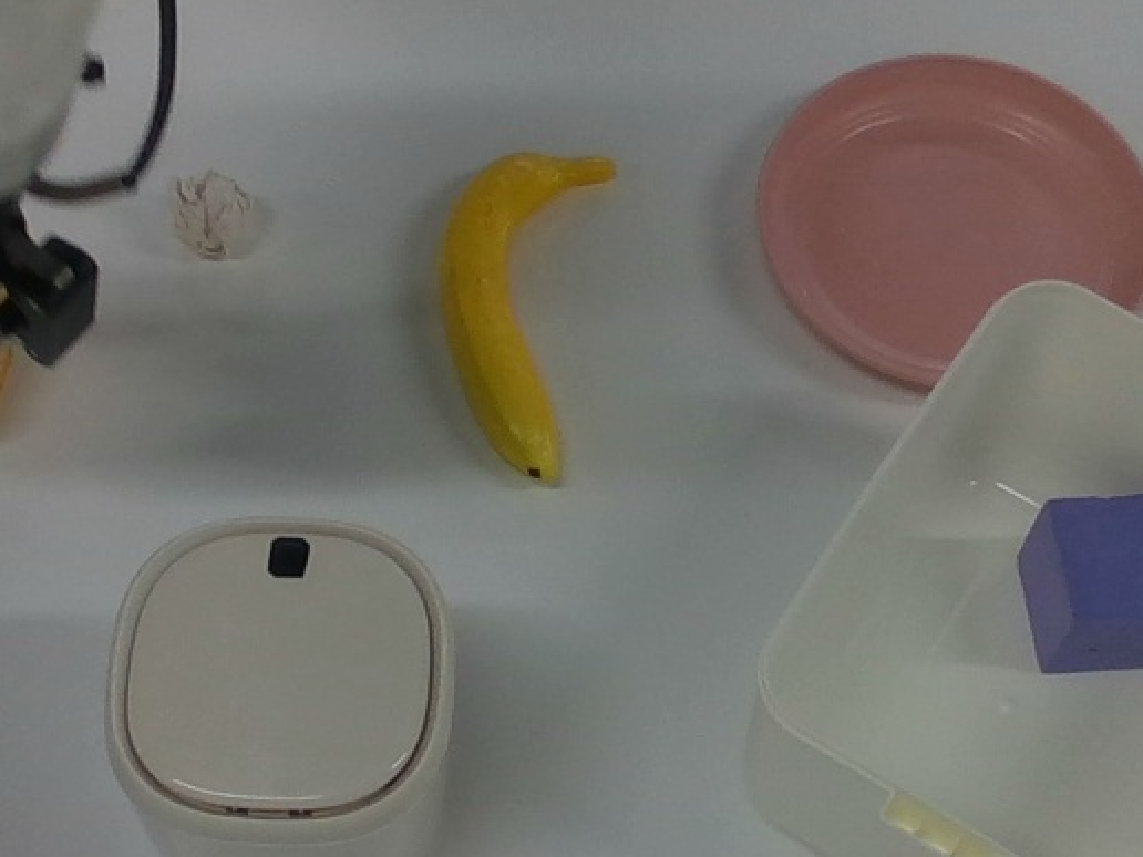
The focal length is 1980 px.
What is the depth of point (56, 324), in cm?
73.1
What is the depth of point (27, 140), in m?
0.601
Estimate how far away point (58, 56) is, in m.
0.550
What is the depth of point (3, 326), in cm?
75.8
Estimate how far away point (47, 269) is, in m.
0.713
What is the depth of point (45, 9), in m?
0.514
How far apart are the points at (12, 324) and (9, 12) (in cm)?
26.3
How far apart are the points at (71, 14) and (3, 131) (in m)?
0.069
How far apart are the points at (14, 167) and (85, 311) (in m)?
0.139
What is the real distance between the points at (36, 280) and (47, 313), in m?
0.014
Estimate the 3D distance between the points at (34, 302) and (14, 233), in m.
0.027
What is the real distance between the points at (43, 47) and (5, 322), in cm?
23.6
